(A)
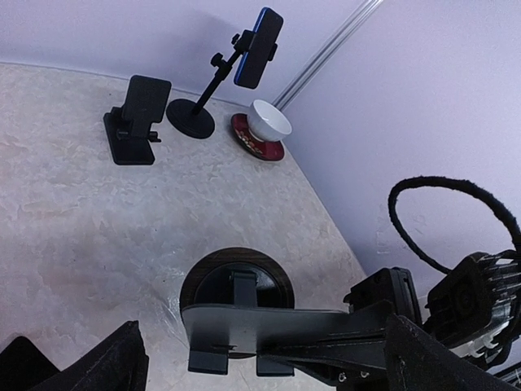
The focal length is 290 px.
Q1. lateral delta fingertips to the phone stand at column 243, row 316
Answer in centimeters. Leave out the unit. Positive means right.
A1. -0.8

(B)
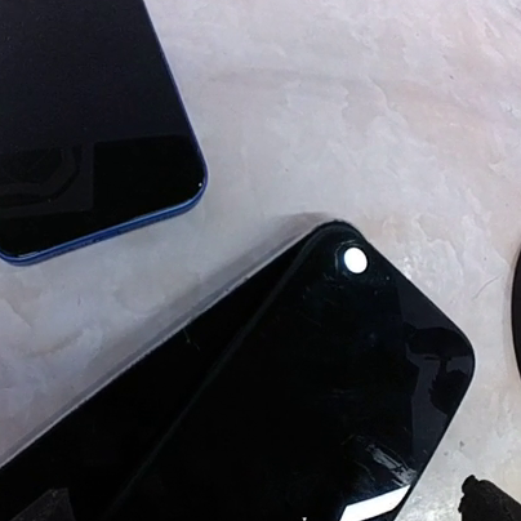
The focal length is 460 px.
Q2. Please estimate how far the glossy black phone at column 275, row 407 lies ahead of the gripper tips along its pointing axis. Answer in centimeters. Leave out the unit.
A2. 3.4

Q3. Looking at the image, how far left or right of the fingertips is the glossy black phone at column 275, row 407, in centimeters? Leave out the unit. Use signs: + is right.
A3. 0.2

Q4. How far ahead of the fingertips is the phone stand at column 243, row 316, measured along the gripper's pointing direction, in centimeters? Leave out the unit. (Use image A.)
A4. 1.4

